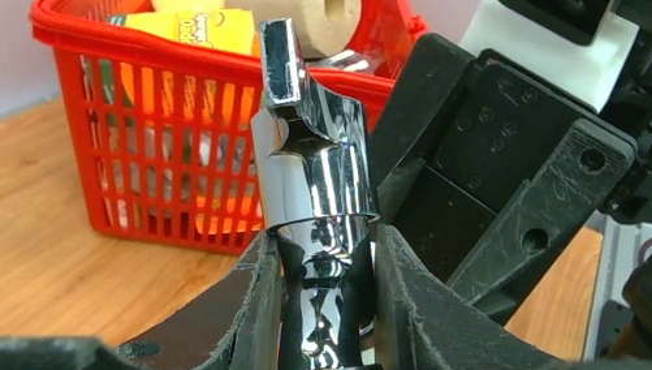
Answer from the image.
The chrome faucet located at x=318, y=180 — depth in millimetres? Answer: Somewhere near 125 mm.
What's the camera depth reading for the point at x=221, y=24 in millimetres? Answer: The point at x=221, y=24 sits about 458 mm away.
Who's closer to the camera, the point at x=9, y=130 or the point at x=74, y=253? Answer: The point at x=74, y=253.
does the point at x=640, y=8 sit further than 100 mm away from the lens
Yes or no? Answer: Yes
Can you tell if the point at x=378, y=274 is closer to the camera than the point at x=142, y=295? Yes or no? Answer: Yes
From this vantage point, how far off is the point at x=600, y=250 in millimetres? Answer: Looks like 734 mm.
